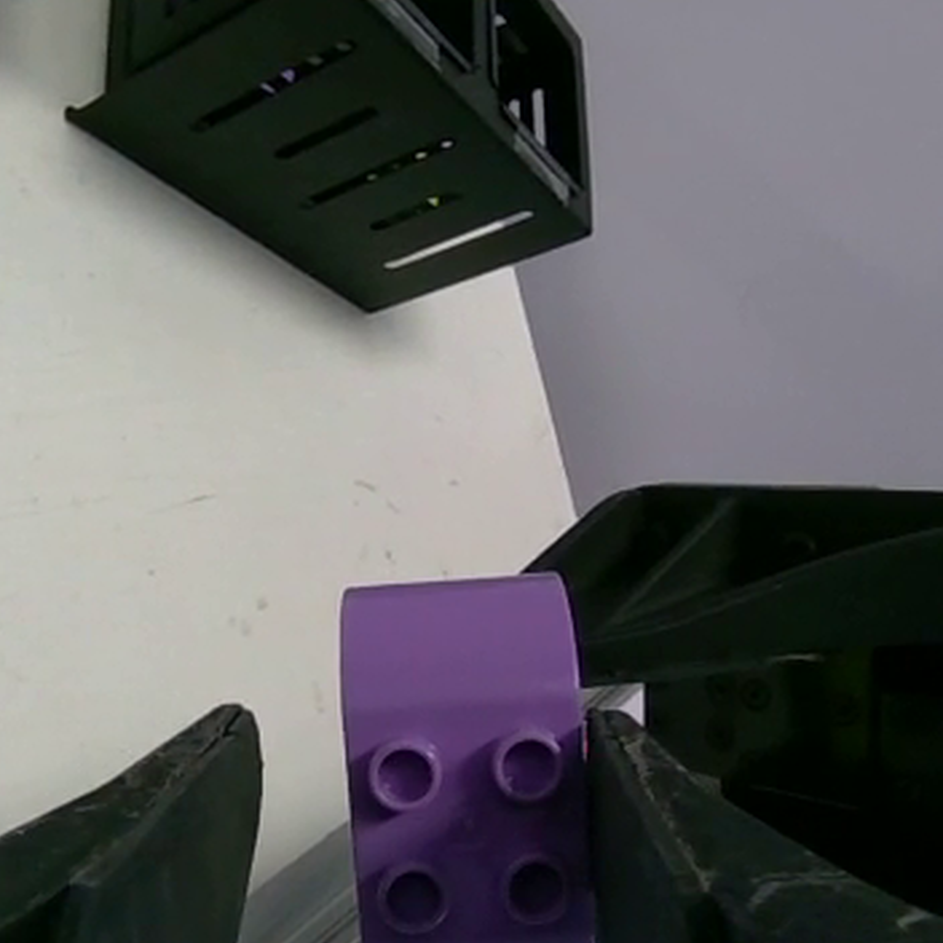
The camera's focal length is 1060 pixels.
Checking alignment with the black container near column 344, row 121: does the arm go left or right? Left
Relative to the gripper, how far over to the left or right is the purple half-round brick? 0.6cm to the right
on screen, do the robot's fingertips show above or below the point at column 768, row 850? Above
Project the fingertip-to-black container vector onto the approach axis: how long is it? 31.8cm
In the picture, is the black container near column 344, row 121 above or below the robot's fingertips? Above
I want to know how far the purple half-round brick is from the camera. 14.1cm
